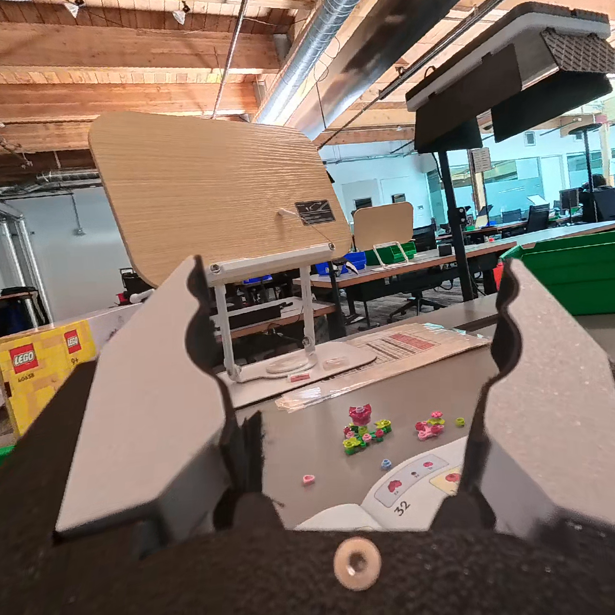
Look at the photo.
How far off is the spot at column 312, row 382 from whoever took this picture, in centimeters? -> 51.1 cm
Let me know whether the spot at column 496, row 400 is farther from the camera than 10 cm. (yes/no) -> no
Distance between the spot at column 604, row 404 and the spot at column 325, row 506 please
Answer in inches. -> 9.2 in
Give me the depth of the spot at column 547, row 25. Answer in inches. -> 18.7 in
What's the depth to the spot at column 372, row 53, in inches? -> 133.9 in
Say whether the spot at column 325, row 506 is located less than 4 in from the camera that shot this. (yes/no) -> no
